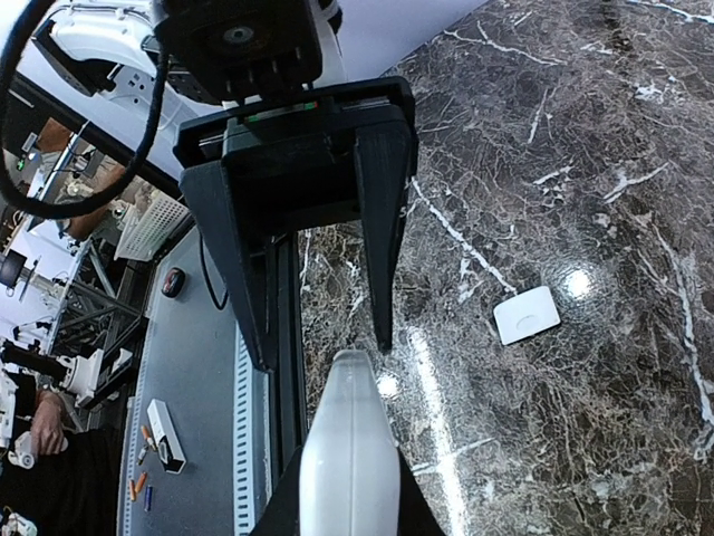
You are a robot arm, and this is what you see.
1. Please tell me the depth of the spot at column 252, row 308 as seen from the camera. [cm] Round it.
~13 cm
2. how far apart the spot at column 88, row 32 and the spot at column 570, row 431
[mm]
~497 mm
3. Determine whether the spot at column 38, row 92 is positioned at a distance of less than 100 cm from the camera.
yes
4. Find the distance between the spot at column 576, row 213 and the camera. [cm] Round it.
~28 cm
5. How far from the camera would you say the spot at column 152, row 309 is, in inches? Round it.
~33 in
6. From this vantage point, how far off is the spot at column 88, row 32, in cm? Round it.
~24 cm
